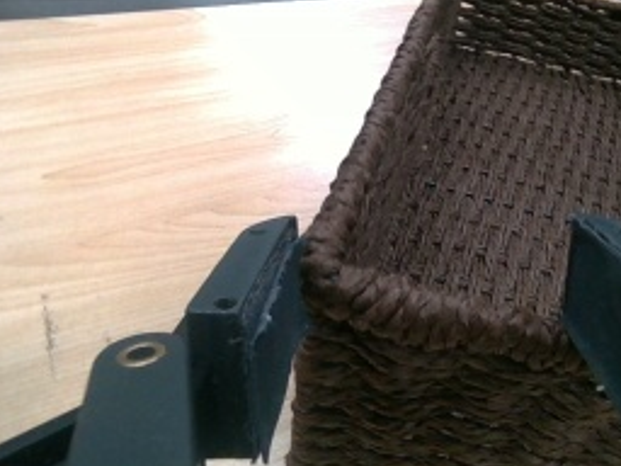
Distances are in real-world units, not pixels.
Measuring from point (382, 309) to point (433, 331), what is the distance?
0.011 metres

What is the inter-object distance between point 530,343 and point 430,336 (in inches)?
0.76

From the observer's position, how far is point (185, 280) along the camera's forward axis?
0.832 ft

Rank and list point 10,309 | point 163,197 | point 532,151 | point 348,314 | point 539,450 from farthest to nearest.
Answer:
point 532,151, point 163,197, point 10,309, point 539,450, point 348,314

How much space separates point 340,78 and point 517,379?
32.4 centimetres

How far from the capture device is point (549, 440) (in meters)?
0.125

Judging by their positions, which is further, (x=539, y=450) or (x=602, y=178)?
(x=602, y=178)

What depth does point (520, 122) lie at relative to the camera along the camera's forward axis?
1.123ft

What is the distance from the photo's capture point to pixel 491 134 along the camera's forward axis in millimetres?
332

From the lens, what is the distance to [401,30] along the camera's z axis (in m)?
0.469

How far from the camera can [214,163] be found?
313mm

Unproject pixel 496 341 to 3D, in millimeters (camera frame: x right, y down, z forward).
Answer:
(36, 21, 100)

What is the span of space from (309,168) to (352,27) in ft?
0.668

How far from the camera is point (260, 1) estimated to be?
180.9cm

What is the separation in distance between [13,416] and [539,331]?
0.629 ft

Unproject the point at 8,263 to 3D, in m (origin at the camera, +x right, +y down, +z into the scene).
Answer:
(-0.133, 0.013, 0.254)

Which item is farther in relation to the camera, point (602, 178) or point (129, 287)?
point (602, 178)

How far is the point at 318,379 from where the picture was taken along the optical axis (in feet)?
0.442

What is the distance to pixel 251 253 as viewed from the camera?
88 mm

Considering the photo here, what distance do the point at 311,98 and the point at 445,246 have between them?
164mm

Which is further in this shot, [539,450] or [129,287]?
[129,287]

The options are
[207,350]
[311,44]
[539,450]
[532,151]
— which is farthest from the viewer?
[311,44]

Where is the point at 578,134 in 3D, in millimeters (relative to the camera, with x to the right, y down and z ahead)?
(182, -67, 337)
